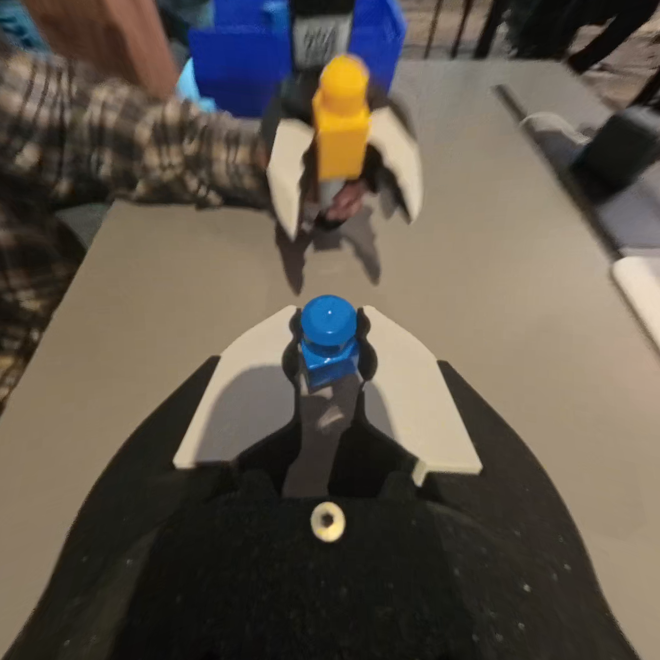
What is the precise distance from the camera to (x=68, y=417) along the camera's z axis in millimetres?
219

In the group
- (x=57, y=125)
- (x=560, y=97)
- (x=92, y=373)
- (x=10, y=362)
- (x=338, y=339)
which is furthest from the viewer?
(x=560, y=97)

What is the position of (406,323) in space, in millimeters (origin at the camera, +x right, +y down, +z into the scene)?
(73, -6, 267)

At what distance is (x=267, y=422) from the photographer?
0.07 metres

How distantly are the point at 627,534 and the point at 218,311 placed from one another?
0.36 metres

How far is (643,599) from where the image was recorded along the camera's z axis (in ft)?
0.57

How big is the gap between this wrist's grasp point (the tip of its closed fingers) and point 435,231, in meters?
0.25

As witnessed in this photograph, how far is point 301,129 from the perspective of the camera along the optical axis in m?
0.20

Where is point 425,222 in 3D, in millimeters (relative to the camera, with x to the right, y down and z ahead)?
(115, -130, 336)

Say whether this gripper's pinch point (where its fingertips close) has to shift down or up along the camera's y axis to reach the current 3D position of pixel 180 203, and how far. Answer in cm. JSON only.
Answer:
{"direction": "up", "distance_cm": 14.6}

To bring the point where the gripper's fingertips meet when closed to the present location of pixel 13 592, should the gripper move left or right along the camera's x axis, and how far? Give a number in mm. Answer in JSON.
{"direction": "left", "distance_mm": 194}

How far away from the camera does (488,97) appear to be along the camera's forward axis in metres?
0.49

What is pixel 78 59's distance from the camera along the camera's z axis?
56.7 cm

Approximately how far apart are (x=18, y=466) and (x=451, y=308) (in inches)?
14.84

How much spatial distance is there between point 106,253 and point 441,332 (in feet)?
1.19

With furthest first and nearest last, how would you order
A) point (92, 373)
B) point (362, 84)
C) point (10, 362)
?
point (10, 362), point (92, 373), point (362, 84)

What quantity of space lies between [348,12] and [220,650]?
0.979 ft

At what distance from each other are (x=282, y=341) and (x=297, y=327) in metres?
0.02

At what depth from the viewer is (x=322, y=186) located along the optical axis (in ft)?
0.80

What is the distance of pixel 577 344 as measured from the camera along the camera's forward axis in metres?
0.26

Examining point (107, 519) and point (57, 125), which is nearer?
point (107, 519)

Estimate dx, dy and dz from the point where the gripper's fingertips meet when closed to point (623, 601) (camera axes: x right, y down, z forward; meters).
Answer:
(0.183, 0.178, 0.029)

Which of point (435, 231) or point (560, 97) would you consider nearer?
point (435, 231)

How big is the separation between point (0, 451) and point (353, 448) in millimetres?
264

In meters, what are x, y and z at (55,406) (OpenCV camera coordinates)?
(-0.221, 0.062, 0.223)

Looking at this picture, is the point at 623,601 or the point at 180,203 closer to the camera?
the point at 623,601

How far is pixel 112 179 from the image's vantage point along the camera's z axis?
32.0cm
